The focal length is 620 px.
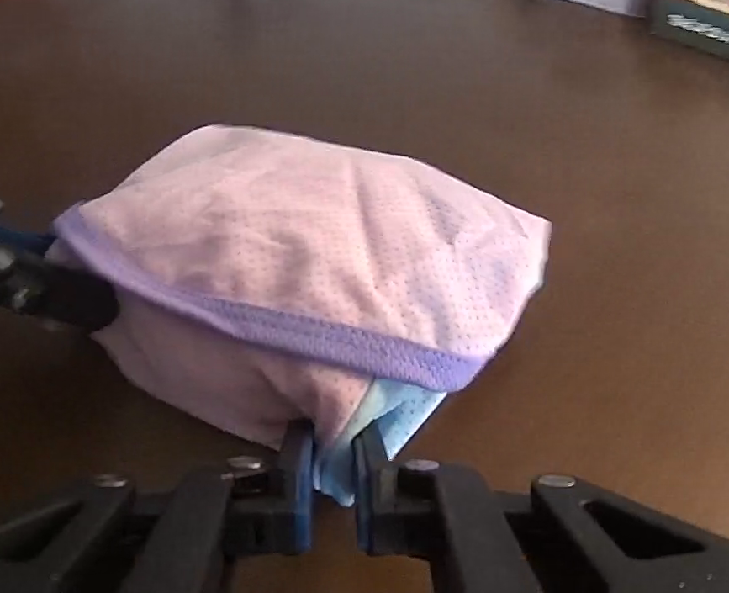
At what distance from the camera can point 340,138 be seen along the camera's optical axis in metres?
0.296

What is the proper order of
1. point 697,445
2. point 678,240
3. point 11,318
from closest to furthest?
point 697,445
point 11,318
point 678,240

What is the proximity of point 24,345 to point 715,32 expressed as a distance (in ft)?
1.563

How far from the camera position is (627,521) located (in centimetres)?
7.8

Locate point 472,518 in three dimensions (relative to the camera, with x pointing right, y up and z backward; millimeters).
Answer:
(15, -30, -80)

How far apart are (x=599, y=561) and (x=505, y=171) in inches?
9.11

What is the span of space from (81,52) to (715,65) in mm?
455

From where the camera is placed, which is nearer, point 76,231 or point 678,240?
point 76,231

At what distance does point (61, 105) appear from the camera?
33.3 cm

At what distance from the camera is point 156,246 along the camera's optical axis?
140 mm

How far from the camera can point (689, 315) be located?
0.215m

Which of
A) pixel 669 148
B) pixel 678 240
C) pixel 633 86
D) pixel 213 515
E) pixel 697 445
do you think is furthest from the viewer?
pixel 633 86

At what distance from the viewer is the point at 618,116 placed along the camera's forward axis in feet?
1.042

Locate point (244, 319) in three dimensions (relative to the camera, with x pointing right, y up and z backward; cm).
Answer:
(-2.5, -0.5, -13.0)

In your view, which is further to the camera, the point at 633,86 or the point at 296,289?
the point at 633,86

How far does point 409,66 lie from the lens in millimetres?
354

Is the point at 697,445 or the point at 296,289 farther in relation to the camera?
the point at 697,445

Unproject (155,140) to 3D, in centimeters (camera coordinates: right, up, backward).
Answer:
(-10.4, 7.9, -29.8)

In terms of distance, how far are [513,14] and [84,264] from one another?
387 millimetres

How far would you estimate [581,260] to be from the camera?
9.31 inches

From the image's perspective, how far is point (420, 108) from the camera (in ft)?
1.039

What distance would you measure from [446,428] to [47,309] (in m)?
0.117

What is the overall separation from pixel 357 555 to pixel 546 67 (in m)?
0.312
